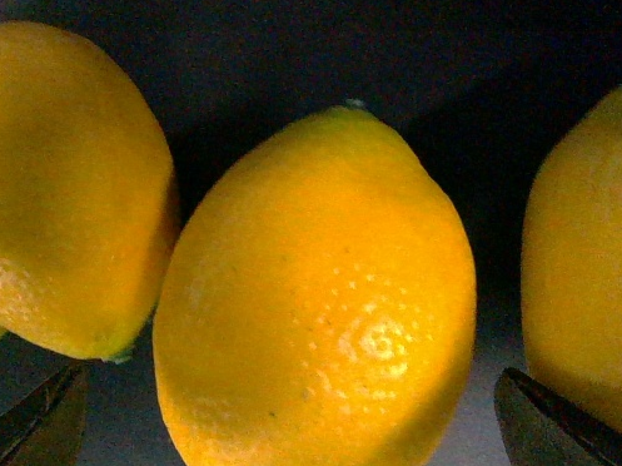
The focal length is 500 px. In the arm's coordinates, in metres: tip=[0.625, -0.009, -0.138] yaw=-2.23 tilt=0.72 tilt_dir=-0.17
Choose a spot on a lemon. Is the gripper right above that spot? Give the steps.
Lemon: at (314, 316)
Spot straight below the gripper: (288, 383)
Offset right in the picture ≈ 0.011 m
Offset up in the picture ≈ 0.014 m
Picture right, in the arm's axes = (cos(yaw), sin(yaw)) = (cos(-2.23), sin(-2.23)) = (-0.612, -0.790)
Picture up, in the arm's axes = (-sin(yaw), cos(yaw)) = (0.790, -0.612)
Move = offset right · picture right + offset up · picture up = 0.011 · (-0.612, -0.790) + 0.014 · (0.790, -0.612) = (0.004, -0.017) m
Goal = tip + move = (0.625, -0.009) + (0.004, -0.017) = (0.629, -0.026) m
Distance to move = √(0.004² + (-0.017)²) = 0.017 m
Lined up (within 0.02 m)? 0.017 < 0.02, so yes
